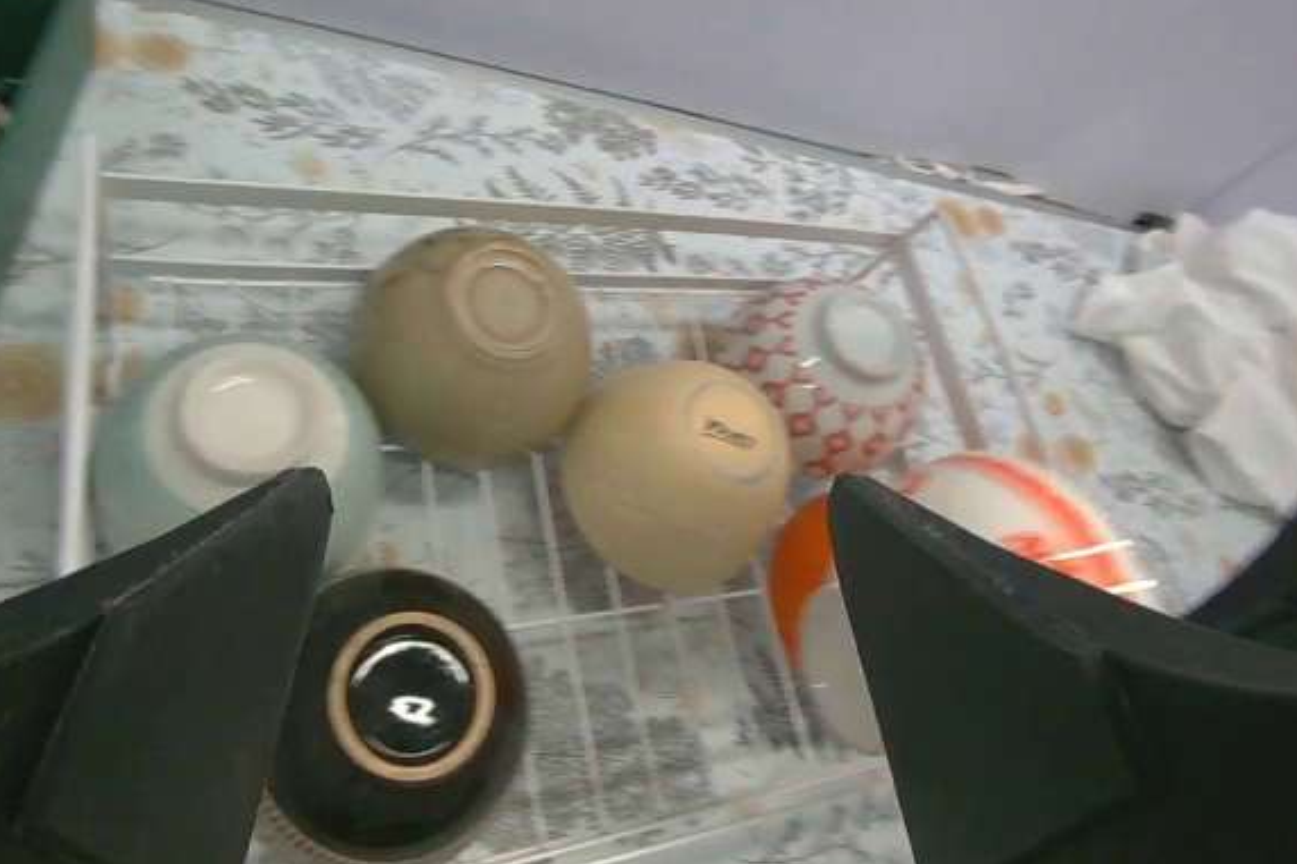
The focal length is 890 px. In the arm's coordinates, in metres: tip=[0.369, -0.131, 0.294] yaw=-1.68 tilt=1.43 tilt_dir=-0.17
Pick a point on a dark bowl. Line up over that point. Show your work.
Dark bowl: pixel (404, 731)
Where the gripper would land: (377, 694)
Offset right in the image ≈ 0.009 m
Offset up in the image ≈ -0.010 m
Image right, in the arm's axes = (cos(yaw), sin(yaw)) = (cos(-1.68), sin(-1.68)) = (-0.109, -0.994)
Image up, in the arm's axes = (-sin(yaw), cos(yaw)) = (0.994, -0.109)
Move = offset right × image right + offset up × image up = 0.009 × (-0.109, -0.994) + (-0.010) × (0.994, -0.109) = (-0.011, -0.008) m
New position = tip + move = (0.369, -0.131) + (-0.011, -0.008) = (0.358, -0.139) m
Length of the move = √((-0.011)² + (-0.008)²) = 0.014 m
Lined up already (within 0.02 m)? 0.014 < 0.02, so yes
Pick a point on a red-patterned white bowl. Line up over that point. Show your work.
Red-patterned white bowl: pixel (826, 350)
Where the gripper would land: (377, 694)
Offset right in the image ≈ 0.198 m
Offset up in the image ≈ 0.180 m
Image right, in the arm's axes = (cos(yaw), sin(yaw)) = (cos(-1.68), sin(-1.68)) = (-0.109, -0.994)
Image up, in the arm's axes = (-sin(yaw), cos(yaw)) = (0.994, -0.109)
Move = offset right × image right + offset up × image up = 0.198 × (-0.109, -0.994) + 0.180 × (0.994, -0.109) = (0.157, -0.216) m
New position = tip + move = (0.369, -0.131) + (0.157, -0.216) = (0.526, -0.347) m
Length of the move = √(0.157² + (-0.216)²) = 0.267 m
Lined up already (within 0.02 m)? 0.267 ≥ 0.02, so no
